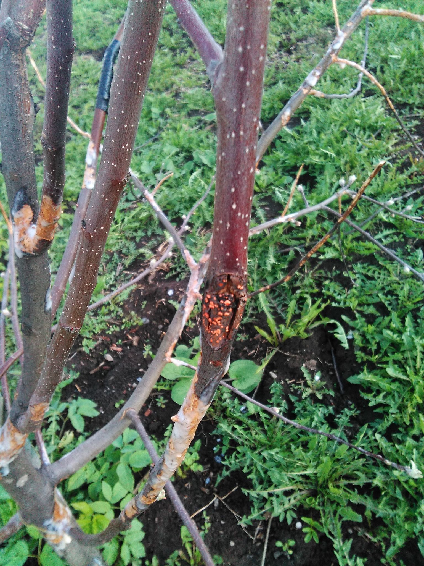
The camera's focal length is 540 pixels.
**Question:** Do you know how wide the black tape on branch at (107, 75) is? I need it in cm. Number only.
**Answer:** 1.2

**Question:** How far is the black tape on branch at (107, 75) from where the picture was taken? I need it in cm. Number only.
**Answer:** 54.6

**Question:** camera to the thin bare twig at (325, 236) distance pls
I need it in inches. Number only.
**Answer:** 21.1

